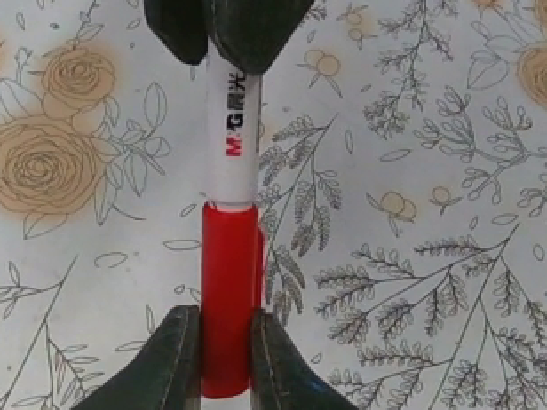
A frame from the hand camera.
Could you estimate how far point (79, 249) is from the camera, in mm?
Depth: 225 mm.

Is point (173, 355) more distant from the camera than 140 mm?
No

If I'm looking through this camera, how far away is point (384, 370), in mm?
Maybe 228 mm.

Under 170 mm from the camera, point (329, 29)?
No

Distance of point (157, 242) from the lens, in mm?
Its depth is about 233 mm.

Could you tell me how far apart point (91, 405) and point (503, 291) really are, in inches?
Around 7.6 in.

